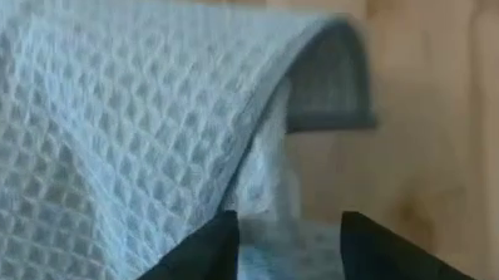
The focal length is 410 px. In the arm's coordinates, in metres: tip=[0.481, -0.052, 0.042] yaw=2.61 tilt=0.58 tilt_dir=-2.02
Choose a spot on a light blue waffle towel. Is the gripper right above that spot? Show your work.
Light blue waffle towel: pixel (79, 122)
Where the gripper would land: (295, 233)
Gap right in the picture ~ -0.067 m
Gap up in the picture ~ 0.035 m
Picture right, in the arm's axes = (cos(yaw), sin(yaw)) = (cos(2.61), sin(2.61)) = (-0.862, 0.507)
Picture up, in the arm's axes = (-sin(yaw), cos(yaw)) = (-0.507, -0.862)
Move = gap right * picture right + gap up * picture up = -0.067 * (-0.862, 0.507) + 0.035 * (-0.507, -0.862) = (0.040, -0.064) m
Target = tip + move = (0.481, -0.052) + (0.040, -0.064) = (0.521, -0.116) m
Distance to move = sqrt(0.040**2 + (-0.064)**2) = 0.075 m
Lined up (within 0.02 m)? 0.075 >= 0.02, so no
